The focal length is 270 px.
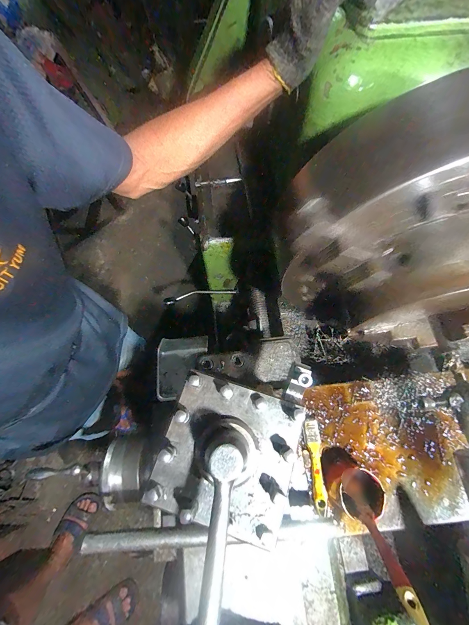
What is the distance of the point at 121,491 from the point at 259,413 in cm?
28.8

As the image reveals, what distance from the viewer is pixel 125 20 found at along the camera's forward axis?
155.4cm

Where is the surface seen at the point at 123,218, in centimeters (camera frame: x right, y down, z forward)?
(-64.1, -54.6, 157.6)

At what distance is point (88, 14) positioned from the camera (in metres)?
1.434

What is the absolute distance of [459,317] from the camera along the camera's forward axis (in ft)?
1.077

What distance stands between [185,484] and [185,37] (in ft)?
7.142

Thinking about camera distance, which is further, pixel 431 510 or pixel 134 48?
pixel 134 48

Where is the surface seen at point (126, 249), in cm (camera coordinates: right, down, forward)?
(-60.8, -35.4, 153.5)

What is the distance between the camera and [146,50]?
5.373 ft

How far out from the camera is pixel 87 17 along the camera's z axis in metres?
1.440

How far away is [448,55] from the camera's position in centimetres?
33.3

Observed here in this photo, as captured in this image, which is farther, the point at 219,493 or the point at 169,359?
the point at 169,359

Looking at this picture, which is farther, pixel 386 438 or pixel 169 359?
pixel 169 359

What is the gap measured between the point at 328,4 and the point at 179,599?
84.6 centimetres

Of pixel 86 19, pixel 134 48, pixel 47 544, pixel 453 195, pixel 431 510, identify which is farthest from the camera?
pixel 134 48

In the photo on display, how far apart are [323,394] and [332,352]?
7.04 inches

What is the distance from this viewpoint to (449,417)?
446 millimetres

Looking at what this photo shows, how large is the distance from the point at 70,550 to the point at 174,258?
133.7 centimetres

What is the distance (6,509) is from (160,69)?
240.3cm

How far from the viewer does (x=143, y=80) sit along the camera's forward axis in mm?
1720

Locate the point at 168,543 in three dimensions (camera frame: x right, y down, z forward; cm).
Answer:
(-7.8, 27.3, 32.2)

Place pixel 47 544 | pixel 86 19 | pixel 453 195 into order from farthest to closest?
pixel 86 19, pixel 47 544, pixel 453 195

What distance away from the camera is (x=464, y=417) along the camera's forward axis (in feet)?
1.059
